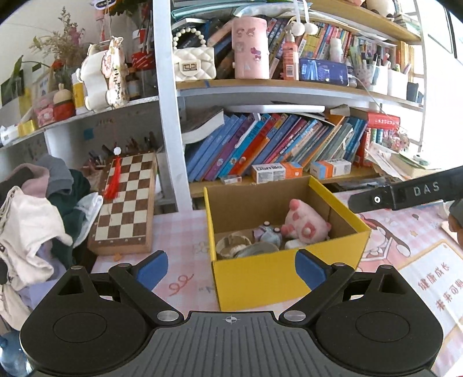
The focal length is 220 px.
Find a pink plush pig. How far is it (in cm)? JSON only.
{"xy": [304, 222], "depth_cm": 38.9}
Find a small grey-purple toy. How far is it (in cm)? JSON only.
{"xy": [269, 233], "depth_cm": 40.8}
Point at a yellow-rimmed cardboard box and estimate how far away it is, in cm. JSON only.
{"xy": [278, 275], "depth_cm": 27.5}
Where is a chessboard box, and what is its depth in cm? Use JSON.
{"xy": [126, 203], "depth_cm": 44.9}
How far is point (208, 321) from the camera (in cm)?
5.7
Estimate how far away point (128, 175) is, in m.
0.500
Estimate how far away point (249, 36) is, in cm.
39.0
